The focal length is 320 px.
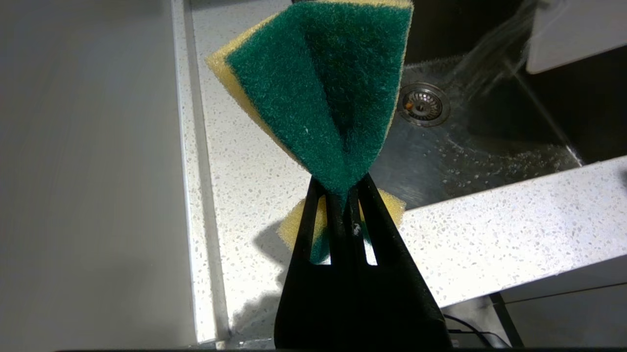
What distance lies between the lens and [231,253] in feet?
1.054

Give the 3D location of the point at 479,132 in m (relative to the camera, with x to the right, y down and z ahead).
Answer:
(0.342, -0.100, 0.659)

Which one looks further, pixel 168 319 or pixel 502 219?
pixel 502 219

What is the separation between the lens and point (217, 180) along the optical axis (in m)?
0.356

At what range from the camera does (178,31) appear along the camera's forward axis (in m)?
0.389

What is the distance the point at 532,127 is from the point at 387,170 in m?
0.323

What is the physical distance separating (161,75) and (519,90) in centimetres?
71.3

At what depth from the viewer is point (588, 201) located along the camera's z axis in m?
0.346

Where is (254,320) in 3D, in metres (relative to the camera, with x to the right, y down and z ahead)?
(-0.057, 0.132, 0.295)

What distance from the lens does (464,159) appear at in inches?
25.01

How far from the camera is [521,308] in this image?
923 millimetres

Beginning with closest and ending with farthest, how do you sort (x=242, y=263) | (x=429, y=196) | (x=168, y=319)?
(x=168, y=319)
(x=242, y=263)
(x=429, y=196)

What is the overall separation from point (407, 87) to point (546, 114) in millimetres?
289

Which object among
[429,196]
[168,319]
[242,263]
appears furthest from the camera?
[429,196]

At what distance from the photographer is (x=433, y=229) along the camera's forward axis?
1.089 ft

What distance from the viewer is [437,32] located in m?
0.671

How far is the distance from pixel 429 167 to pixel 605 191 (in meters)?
0.297

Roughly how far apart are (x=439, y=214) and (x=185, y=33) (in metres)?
0.373

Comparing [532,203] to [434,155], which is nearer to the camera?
[532,203]

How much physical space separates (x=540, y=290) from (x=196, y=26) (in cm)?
99.9

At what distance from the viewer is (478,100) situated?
691 millimetres

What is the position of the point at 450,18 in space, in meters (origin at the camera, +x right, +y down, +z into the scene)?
(0.278, -0.333, 0.649)
